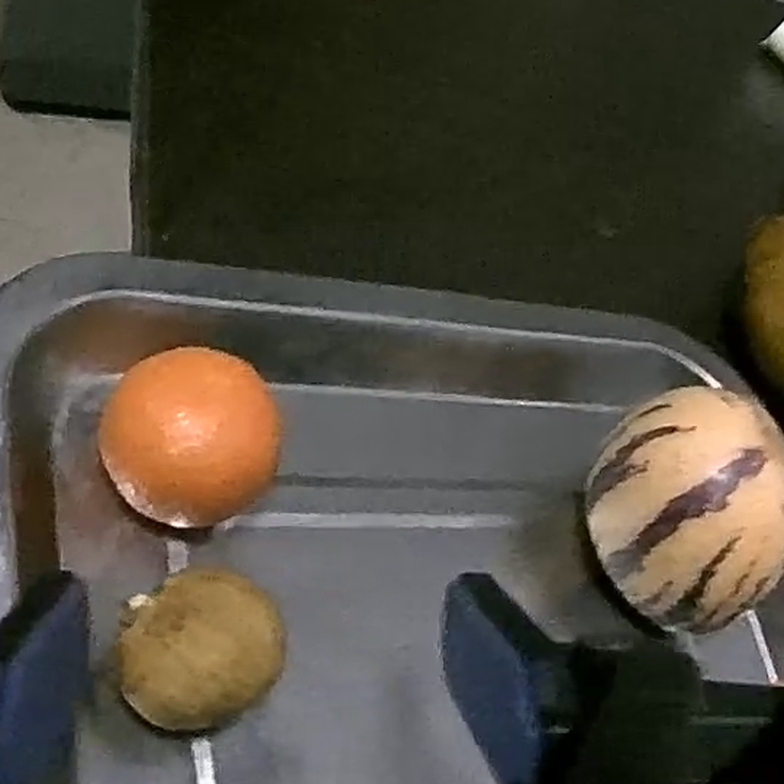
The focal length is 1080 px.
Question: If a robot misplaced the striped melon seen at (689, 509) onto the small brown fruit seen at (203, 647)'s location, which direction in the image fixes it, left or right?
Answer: Right

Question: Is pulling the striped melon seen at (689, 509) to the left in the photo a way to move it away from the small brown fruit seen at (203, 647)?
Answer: No

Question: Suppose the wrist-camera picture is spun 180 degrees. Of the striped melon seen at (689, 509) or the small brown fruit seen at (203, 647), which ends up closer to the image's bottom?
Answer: The striped melon

